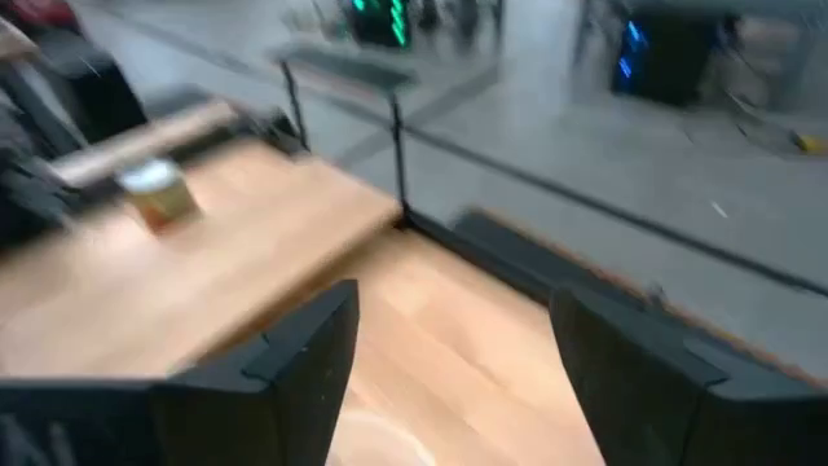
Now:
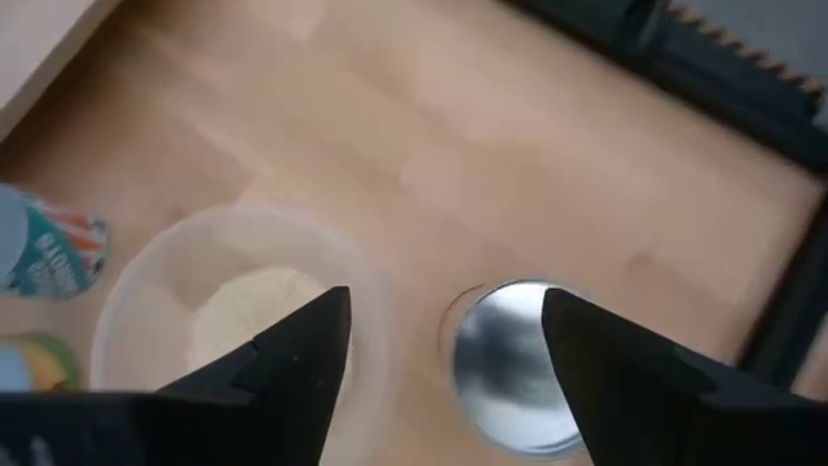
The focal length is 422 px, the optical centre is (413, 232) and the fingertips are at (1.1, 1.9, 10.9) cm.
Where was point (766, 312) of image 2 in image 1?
out of view
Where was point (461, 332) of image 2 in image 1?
out of view
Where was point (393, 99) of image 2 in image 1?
[466, 360]
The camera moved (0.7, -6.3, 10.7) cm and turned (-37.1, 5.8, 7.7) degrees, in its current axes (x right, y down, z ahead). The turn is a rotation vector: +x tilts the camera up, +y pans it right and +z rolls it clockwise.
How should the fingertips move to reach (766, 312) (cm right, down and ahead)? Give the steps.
In image 1: out of view, so can't triangulate
Estimated depth ≈ 25.7 cm
Right of the camera ≈ 21.8 cm
Down from the camera ≈ 4.9 cm
From the fingertips = (right, down, depth) - fingertips = (21.8, 4.9, 25.7) - (1.1, 1.9, 10.9) = (20.7, 3.0, 14.8) cm
Between the fingers? no
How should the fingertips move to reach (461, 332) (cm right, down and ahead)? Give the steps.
In image 1: out of view, so can't triangulate
Estimated depth ≈ 16.9 cm
Right of the camera = (x - centre x) · depth / focal length = (461 - 413) · 16.9 / 422 = 1.9 cm
Down from the camera = (y - centre y) · depth / focal length = (332 - 232) · 16.9 / 422 = 4.0 cm
From the fingertips = (right, down, depth) - fingertips = (1.9, 4.0, 16.9) - (1.1, 1.9, 10.9) = (0.8, 2.1, 6.0) cm
Between the fingers? no
